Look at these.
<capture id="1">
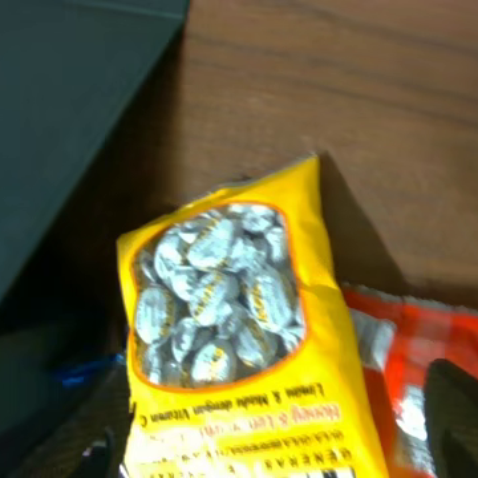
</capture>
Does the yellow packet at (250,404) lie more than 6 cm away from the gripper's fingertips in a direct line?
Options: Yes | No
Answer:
Yes
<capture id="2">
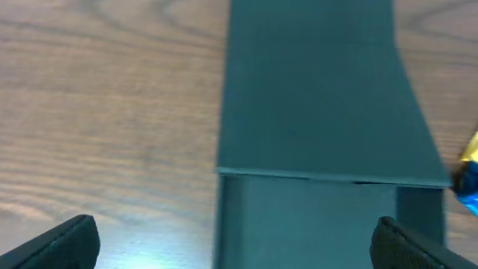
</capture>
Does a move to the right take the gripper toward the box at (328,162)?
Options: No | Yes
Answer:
Yes
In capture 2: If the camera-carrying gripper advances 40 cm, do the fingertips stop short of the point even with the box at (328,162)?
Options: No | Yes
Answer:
No
